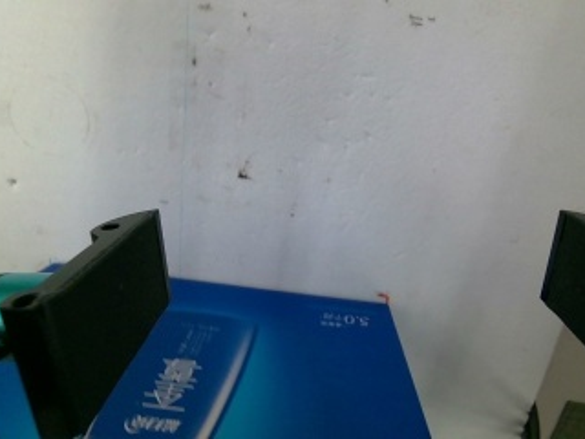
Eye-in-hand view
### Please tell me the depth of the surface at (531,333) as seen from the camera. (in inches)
11.7

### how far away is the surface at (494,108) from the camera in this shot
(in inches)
9.7

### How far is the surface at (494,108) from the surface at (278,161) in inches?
5.7

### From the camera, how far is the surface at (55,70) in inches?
9.9

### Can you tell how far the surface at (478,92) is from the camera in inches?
9.6

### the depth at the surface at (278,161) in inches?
10.4

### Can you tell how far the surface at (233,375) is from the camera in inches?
7.9

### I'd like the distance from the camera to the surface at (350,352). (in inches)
9.1

